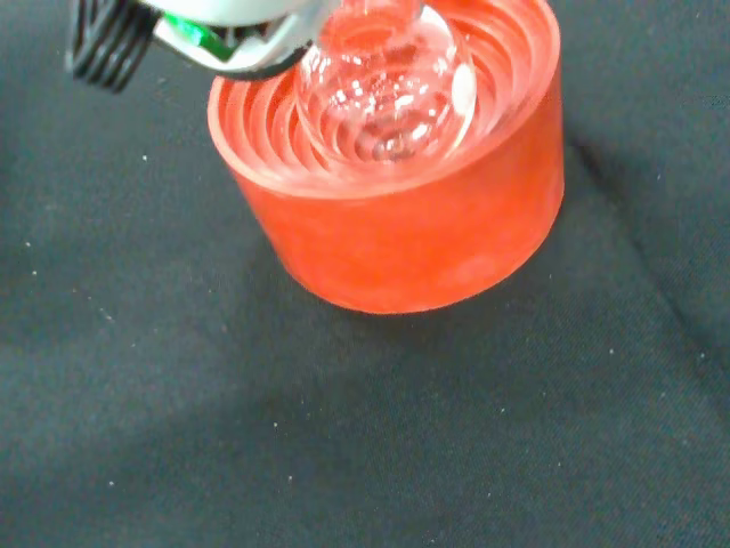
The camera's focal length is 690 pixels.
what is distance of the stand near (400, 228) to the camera 16.6 cm
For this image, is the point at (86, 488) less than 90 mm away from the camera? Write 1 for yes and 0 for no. 0
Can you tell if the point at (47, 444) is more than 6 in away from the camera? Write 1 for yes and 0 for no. 1
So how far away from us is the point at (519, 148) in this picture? 16.4 cm
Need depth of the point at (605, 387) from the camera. 17.0 cm
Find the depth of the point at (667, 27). 24.3 cm
